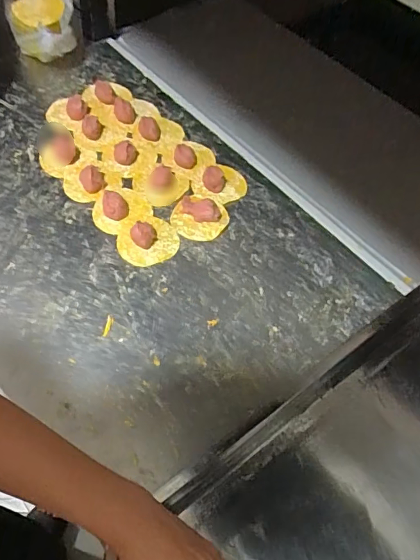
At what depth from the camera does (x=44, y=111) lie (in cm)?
72.9

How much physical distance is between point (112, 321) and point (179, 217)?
188 mm

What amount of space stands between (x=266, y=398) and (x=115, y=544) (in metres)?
0.24

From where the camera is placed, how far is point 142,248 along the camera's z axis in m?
0.60

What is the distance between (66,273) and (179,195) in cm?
20.4

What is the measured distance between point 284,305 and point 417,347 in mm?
169

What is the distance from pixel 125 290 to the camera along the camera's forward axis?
0.56 m

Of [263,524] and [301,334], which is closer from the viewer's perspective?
[263,524]

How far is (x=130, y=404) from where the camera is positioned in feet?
1.58

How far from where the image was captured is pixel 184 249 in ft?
2.00

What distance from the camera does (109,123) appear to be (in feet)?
2.40

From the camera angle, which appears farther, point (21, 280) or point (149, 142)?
point (149, 142)

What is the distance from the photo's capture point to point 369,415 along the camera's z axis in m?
0.88

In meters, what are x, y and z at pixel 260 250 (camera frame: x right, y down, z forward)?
(0.069, -0.039, 0.625)

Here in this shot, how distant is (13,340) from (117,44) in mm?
624

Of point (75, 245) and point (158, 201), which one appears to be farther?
point (158, 201)

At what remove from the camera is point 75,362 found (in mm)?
497

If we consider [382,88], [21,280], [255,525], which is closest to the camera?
[255,525]

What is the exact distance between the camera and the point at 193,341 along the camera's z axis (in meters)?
0.53

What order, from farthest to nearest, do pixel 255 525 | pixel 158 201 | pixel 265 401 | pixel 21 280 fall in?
1. pixel 158 201
2. pixel 21 280
3. pixel 265 401
4. pixel 255 525

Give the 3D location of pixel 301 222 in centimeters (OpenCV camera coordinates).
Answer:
(13.1, -8.0, 65.8)

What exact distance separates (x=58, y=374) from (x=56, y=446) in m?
0.18

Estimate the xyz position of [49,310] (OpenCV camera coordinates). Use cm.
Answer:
(-20.0, 3.8, 52.9)
